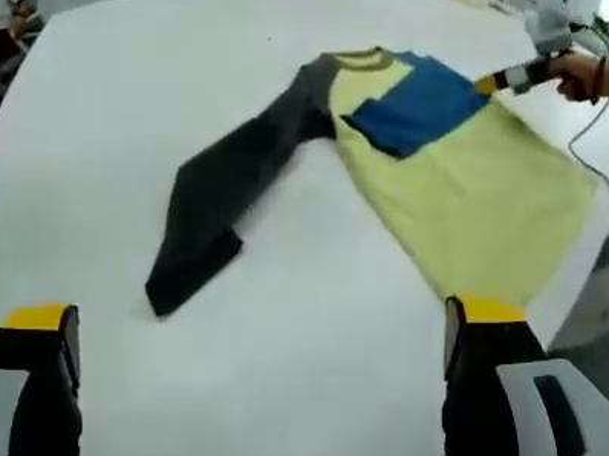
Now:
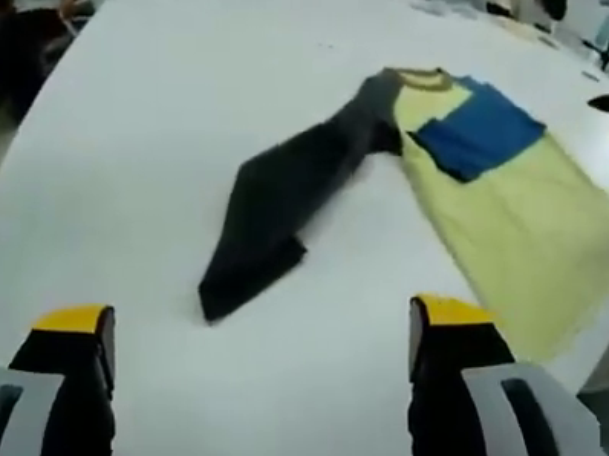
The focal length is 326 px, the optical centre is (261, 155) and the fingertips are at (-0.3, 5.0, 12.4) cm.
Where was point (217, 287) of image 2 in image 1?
[162, 284]
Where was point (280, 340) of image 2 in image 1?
[226, 328]
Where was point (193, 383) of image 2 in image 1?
[151, 375]
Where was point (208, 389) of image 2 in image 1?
[165, 380]
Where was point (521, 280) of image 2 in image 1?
[466, 248]
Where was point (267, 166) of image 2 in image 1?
[201, 166]
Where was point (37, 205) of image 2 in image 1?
[2, 226]
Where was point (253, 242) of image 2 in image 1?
[191, 240]
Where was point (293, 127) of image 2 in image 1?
[228, 126]
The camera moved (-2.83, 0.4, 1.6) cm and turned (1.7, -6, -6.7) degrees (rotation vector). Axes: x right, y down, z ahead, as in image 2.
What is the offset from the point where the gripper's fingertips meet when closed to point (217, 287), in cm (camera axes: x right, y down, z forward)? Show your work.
Same point in image 1: (162, 284)
Lens distortion: too large to triangulate
Depth ≈ 18.5 cm
Right of the camera ≈ -2.6 cm
Down from the camera ≈ 8.0 cm
From the fingertips = (right, down, depth) − fingertips = (-2.6, 8.0, 18.5) − (-0.3, 5.0, 12.4) = (-2.3, 3.0, 6.1) cm
If I closed now, would that point be between the fingertips? no
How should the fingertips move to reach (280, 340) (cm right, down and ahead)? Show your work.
Same point in image 1: (226, 328)
Lens distortion: too large to triangulate
Depth ≈ 17.5 cm
Right of the camera ≈ 1.2 cm
Down from the camera ≈ 11.2 cm
From the fingertips = (right, down, depth) − fingertips = (1.2, 11.2, 17.5) − (-0.3, 5.0, 12.4) = (1.5, 6.2, 5.1) cm
If I closed now, would that point be between the fingertips? no
